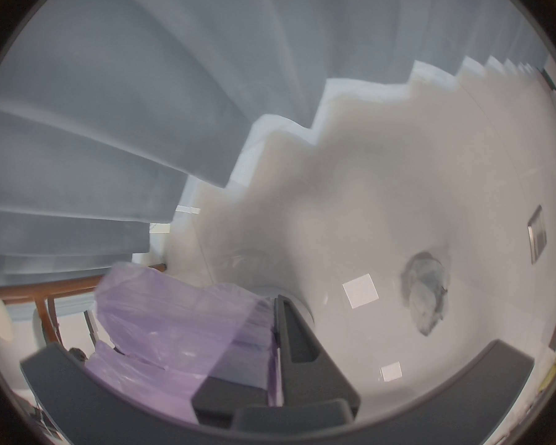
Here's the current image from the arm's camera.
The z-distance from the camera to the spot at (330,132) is 29 cm.
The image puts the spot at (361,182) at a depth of 26 cm.
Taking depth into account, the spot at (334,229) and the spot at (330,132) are 19 cm apart.
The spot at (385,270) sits 24 cm from the camera.
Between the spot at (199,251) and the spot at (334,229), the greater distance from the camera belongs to the spot at (199,251).
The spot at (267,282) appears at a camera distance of 32 cm.
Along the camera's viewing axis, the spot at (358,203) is 27 cm out.
